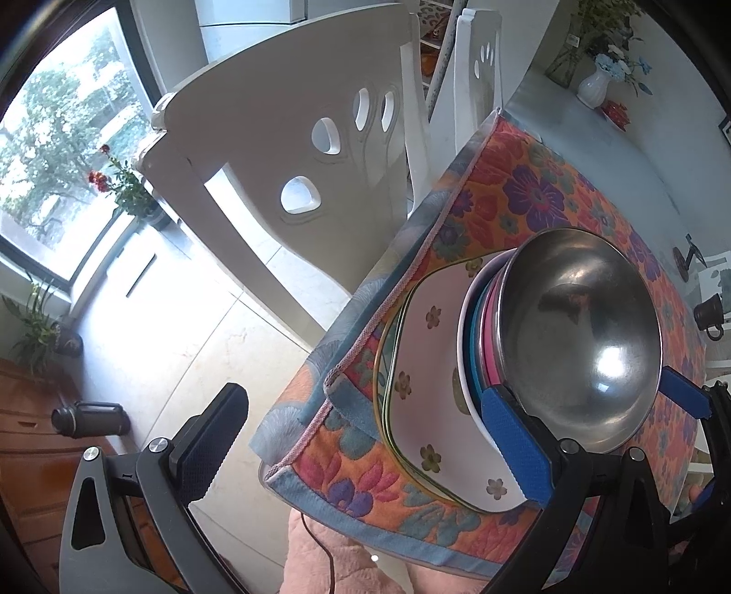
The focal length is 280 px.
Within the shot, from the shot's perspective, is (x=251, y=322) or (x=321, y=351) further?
(x=251, y=322)

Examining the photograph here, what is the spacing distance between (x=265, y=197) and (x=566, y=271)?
208mm

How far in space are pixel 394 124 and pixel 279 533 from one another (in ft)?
3.827

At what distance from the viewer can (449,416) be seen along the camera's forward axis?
0.585 ft

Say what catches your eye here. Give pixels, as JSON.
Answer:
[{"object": "wooden cabinet", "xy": [28, 434]}, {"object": "dark flask", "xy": [92, 418]}, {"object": "dark mug", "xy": [708, 315]}]

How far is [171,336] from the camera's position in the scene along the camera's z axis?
0.910 m

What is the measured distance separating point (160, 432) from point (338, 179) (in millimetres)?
1114

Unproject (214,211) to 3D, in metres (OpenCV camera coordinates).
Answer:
(-0.092, -0.058, 0.150)

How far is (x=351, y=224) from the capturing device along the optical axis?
316 millimetres

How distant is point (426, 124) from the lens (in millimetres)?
356

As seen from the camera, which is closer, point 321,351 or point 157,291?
point 321,351

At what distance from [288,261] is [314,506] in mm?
906

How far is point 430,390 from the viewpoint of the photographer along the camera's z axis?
17.5 centimetres

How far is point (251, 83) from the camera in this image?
0.125 metres

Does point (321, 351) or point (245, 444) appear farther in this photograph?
point (245, 444)

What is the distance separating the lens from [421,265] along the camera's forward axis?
9.21 inches

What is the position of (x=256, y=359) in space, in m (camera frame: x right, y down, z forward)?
(-0.363, 0.185, 0.903)

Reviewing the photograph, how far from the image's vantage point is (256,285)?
21.6 centimetres
